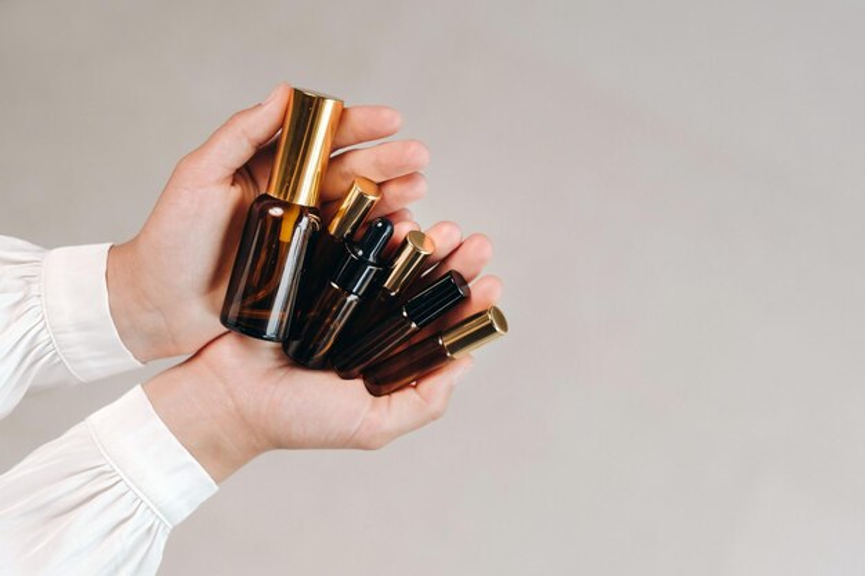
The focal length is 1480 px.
Prompt: Tell me the distance from the viewpoint to the black bottle cap at pixel (364,258).
Response: About 27.5 inches.

Prompt: The white blouse cuff at pixel (151,457) is how far from the camera?
Response: 28.7 inches from the camera.

Prompt: Pixel (326,242) is it farther from camera than pixel (720,162)? Yes or no?
Response: no

Prompt: Estimate how far from the lens the gold bottle cap at pixel (304,147) is.
Response: 26.9 inches from the camera.

Prompt: What's the distance from my viewpoint to the brown glass bottle at pixel (281,221)?
Response: It's about 26.9 inches away.

